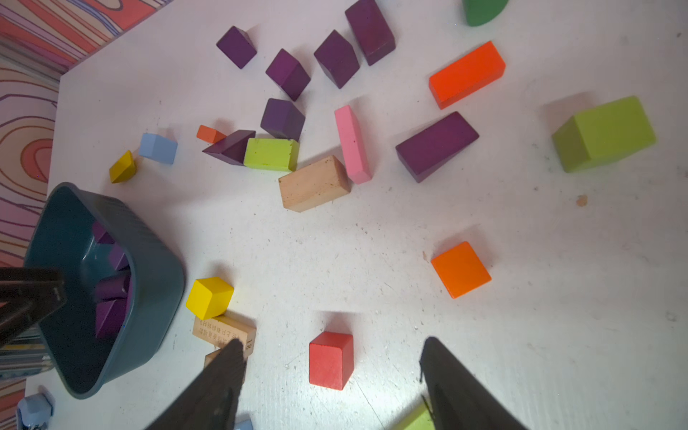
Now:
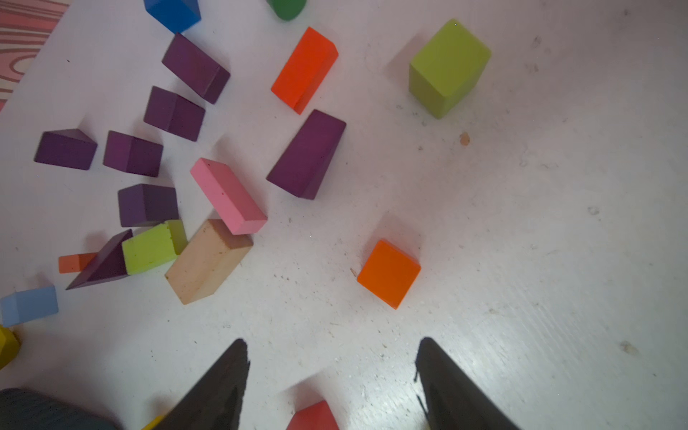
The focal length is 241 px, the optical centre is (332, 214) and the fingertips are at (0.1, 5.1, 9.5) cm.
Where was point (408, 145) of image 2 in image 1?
[526, 181]
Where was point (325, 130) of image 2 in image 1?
[459, 133]
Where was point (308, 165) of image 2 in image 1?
[433, 155]
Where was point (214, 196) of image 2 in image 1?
[346, 140]
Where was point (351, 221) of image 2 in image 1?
[442, 216]
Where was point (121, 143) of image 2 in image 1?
[287, 62]
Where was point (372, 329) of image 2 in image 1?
[417, 305]
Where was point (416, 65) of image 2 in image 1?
[578, 119]
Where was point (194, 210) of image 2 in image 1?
[314, 142]
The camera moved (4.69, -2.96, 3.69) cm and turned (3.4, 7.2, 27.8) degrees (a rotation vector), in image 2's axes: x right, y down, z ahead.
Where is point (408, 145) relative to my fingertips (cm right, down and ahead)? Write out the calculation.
In image 1: (526, 181)
Lens distortion: small
Corrected for the turn = (526, 181) rotated by (-3.4, -7.2, -27.8) degrees = (449, 125)
Shift in x = 449 - 408 = 41 px
Pixels from centre = 449 - 332 = 117 px
Depth = (focal length × move right - pixels from centre × move ahead) / shift = (241 × 4.69 - 117 × 3.69) / 41 = (1130.29 - 431.73) / 41 = 698.56 / 41 = 17.0 cm
Right of the camera ≈ 5.4 cm
Down from the camera ≈ -4.6 cm
Offset = (right, down, depth) - fingertips = (5.4, -4.6, 17.0) - (0.1, 5.1, 9.5) = (5.3, -9.7, 7.5) cm
Between the fingers? no
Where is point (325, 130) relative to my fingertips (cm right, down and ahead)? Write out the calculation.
In image 1: (459, 133)
Lens distortion: small
Corrected for the turn = (459, 133) rotated by (-3.4, -7.2, -27.8) degrees = (377, 112)
Shift in x = 377 - 325 = 52 px
Pixels from centre = 377 - 332 = 45 px
Depth = (focal length × move right - pixels from centre × move ahead) / shift = (241 × 4.69 - 45 × 3.69) / 52 = (1130.29 - 166.05) / 52 = 964.24 / 52 = 18.5 cm
Right of the camera ≈ -0.5 cm
Down from the camera ≈ -6.1 cm
Offset = (right, down, depth) - fingertips = (-0.5, -6.1, 18.5) - (0.1, 5.1, 9.5) = (-0.6, -11.2, 9.0) cm
Between the fingers? no
